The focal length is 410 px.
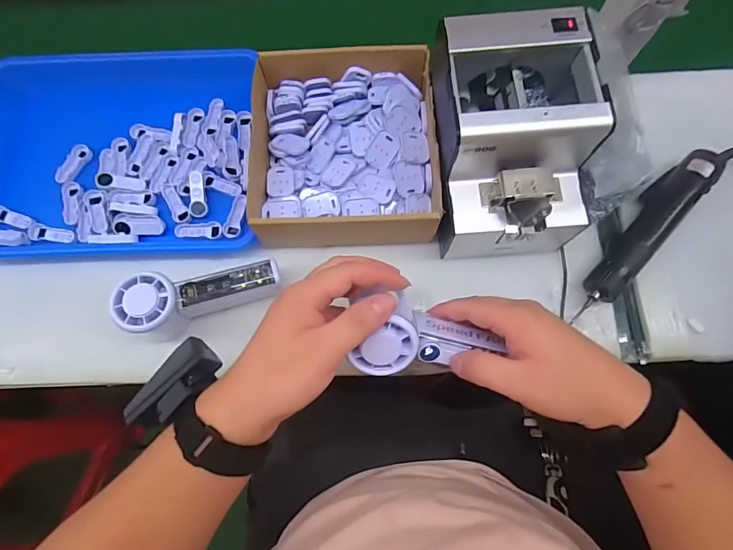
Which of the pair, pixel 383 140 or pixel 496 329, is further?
pixel 383 140

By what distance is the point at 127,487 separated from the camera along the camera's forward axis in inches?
11.21

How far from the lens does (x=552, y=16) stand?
1.144 feet

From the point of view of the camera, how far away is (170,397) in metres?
0.291

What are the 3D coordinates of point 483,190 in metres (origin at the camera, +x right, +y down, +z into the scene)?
(0.109, -0.079, 0.380)

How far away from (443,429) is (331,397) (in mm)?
151

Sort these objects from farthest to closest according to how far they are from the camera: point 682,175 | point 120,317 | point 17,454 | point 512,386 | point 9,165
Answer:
point 17,454 → point 9,165 → point 682,175 → point 120,317 → point 512,386

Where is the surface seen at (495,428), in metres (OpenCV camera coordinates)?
(0.163, 0.194, 0.513)

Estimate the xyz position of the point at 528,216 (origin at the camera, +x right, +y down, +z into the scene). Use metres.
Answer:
(0.147, -0.053, 0.368)

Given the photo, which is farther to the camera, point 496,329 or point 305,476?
point 305,476

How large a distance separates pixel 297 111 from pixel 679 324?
465 millimetres

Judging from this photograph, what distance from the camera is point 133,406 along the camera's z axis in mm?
296

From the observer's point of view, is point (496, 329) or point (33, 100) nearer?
point (496, 329)

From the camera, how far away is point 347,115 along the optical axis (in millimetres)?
460

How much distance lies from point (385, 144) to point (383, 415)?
0.333 m

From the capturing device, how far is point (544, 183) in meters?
0.359

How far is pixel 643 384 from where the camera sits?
0.294 metres

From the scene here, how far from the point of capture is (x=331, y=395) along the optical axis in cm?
50.9

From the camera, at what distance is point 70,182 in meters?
0.465

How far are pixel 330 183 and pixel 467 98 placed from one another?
0.165m

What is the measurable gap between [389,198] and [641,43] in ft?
0.928

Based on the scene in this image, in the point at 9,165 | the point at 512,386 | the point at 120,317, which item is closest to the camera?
the point at 512,386

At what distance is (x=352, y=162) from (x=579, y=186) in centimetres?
23.0
